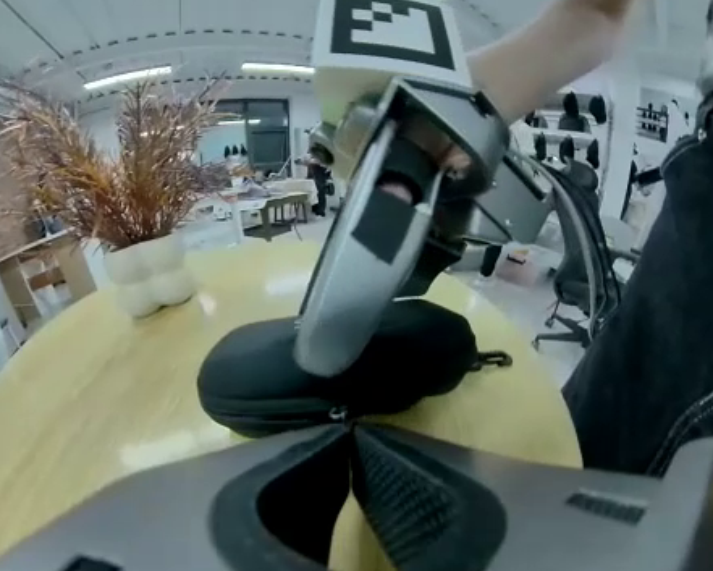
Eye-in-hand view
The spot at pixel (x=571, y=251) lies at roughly 1.068 metres from the camera.
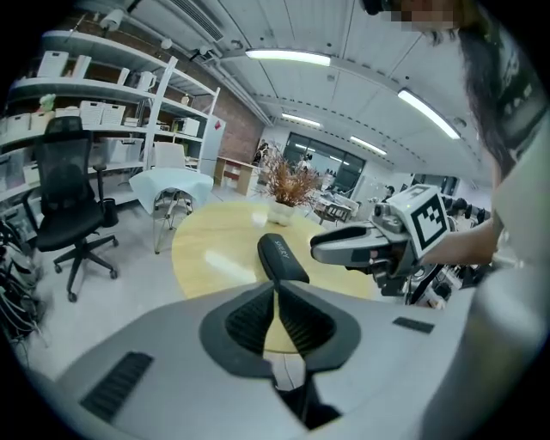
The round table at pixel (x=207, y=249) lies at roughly 0.262 metres from the camera.
